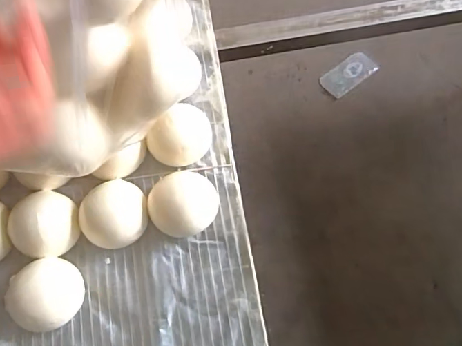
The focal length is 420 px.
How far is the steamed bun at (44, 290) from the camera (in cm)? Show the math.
Edges: (4, 296), (84, 296)
True size ~ 10.0 cm
Size in the image = 84 - 4 = 80 px
Distance = focal length * true size / size in the image = 420 * 10.0 / 80 = 52.5 cm
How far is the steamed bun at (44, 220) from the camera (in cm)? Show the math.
Edges: (7, 225), (79, 225)
True size ~ 9.2 cm
Size in the image = 79 - 7 = 72 px
Distance = focal length * true size / size in the image = 420 * 9.2 / 72 = 53.7 cm
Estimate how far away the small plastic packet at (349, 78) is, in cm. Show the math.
Edges: (326, 91), (370, 58)
True size ~ 13.5 cm
Size in the image = sqrt((370 - 326)**2 + (91 - 58)**2) = 55 px
Distance = focal length * true size / size in the image = 420 * 13.5 / 55 = 103.1 cm
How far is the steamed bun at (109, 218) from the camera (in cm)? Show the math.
Edges: (114, 179), (114, 249)
True size ~ 9.1 cm
Size in the image = 249 - 179 = 70 px
Distance = focal length * true size / size in the image = 420 * 9.1 / 70 = 54.6 cm
